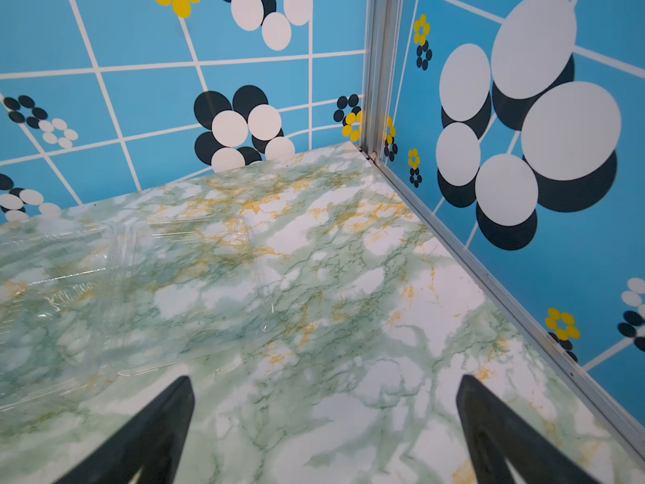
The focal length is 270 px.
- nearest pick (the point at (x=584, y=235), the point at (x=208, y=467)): The point at (x=208, y=467).
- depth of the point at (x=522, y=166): 300 mm.
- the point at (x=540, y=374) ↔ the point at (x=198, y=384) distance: 289 mm.
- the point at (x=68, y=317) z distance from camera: 270 mm.
